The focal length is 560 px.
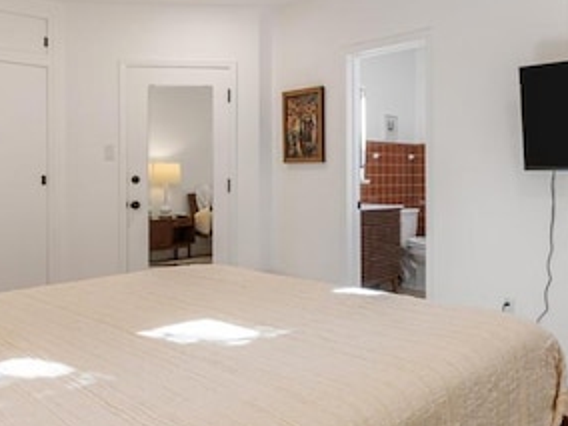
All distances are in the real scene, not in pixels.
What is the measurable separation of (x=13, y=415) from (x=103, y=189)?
3803 millimetres

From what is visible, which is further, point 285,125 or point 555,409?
point 285,125

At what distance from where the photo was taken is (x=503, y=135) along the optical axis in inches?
118

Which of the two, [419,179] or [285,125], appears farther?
[419,179]

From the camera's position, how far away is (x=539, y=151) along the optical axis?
2.69m

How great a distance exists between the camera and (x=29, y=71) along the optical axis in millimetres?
4633

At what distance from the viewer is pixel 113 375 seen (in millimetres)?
1371

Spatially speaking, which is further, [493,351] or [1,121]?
[1,121]

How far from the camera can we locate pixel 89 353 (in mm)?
1560

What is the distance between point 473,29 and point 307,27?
1.59 meters

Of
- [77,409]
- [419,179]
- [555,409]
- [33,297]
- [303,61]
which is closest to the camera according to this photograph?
[77,409]

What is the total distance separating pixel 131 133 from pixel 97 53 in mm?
680

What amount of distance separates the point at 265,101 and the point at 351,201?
49.6 inches

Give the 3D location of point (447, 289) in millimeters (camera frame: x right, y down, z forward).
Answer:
(1029, 473, 3371)

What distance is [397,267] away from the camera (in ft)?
16.6

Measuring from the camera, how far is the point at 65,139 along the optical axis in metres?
4.82

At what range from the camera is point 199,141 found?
489 centimetres

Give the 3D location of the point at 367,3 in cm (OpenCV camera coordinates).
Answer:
(60, -149, 381)

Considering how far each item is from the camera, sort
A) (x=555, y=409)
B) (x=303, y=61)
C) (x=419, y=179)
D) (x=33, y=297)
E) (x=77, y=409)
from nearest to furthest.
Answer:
1. (x=77, y=409)
2. (x=555, y=409)
3. (x=33, y=297)
4. (x=303, y=61)
5. (x=419, y=179)

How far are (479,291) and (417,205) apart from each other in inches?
107

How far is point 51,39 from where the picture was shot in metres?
4.69

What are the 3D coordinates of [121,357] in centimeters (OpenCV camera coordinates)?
(-38, 35, 151)

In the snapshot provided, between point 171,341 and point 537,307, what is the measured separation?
2146 mm
